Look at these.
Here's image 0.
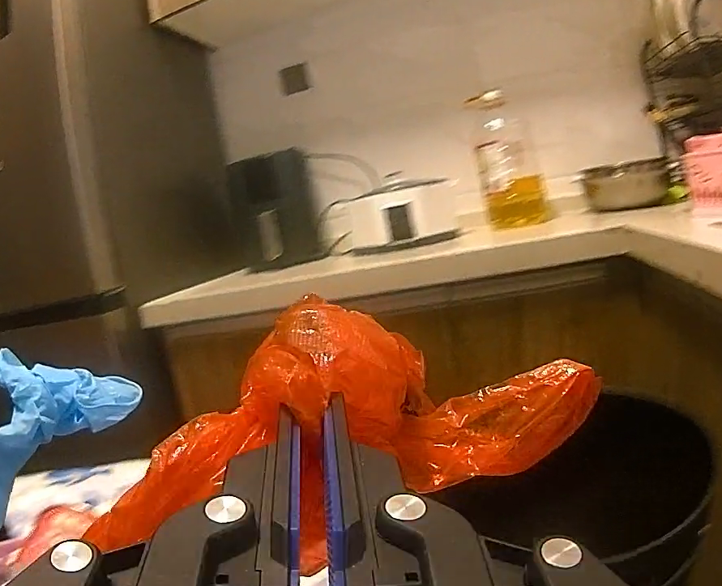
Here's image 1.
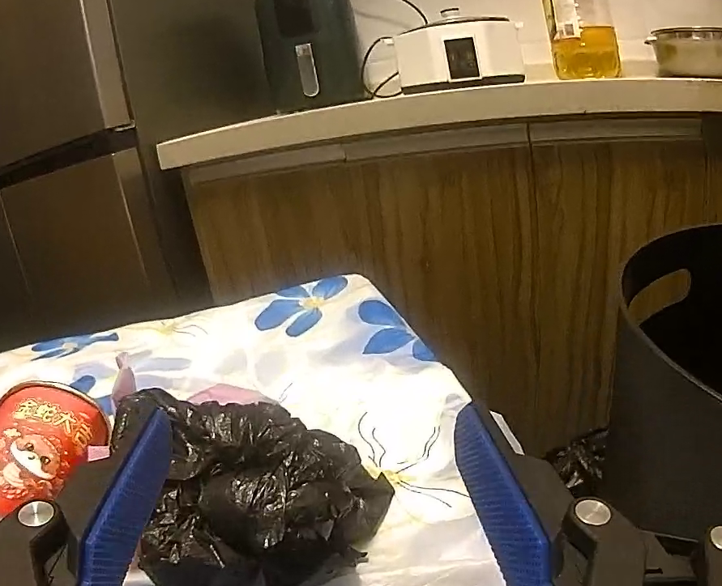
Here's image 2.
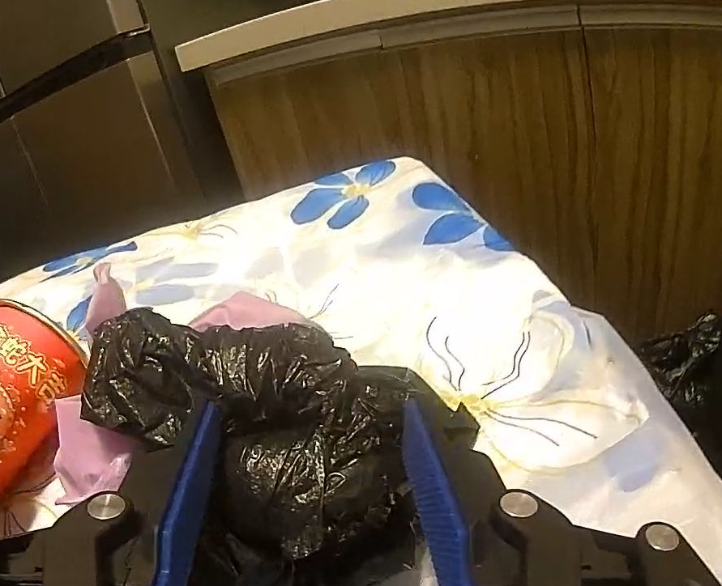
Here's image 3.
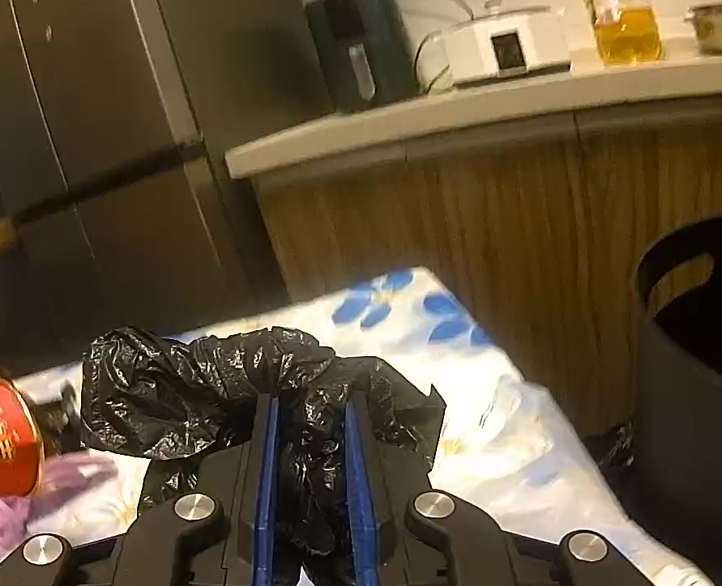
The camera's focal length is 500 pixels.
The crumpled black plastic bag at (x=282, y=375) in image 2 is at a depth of 115 millimeters.
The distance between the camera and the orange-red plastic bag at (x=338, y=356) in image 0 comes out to 146 millimeters.
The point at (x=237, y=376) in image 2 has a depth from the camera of 116 millimeters.
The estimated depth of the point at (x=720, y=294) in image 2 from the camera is 704 millimeters.
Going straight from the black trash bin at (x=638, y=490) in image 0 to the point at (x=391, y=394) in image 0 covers 333 millimeters.
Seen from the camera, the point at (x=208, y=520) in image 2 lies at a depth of 99 millimeters.
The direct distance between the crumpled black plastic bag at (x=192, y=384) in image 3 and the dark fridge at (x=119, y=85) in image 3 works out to 886 millimeters.
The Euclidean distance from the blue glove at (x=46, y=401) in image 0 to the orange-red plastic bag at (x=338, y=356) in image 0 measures 131 millimeters.
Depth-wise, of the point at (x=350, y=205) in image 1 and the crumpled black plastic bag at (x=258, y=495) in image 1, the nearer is the crumpled black plastic bag at (x=258, y=495) in image 1.
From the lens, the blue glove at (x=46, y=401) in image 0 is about 177 millimeters away.
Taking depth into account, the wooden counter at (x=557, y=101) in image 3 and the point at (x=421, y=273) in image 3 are 394 millimeters apart.
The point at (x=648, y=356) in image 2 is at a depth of 764 millimeters.
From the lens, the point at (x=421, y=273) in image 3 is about 515 millimeters away.
